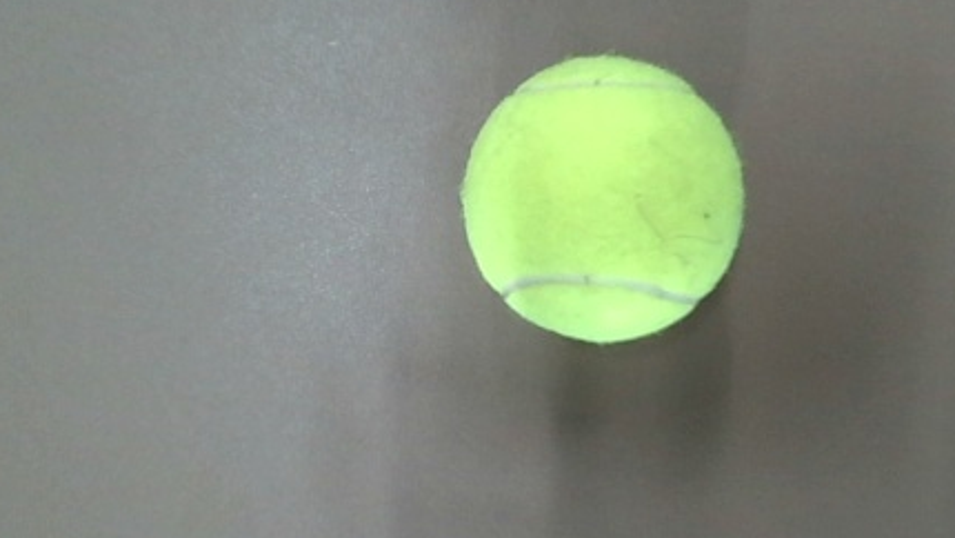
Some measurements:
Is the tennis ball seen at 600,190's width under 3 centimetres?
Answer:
No.
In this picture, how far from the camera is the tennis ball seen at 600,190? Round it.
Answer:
7 inches.
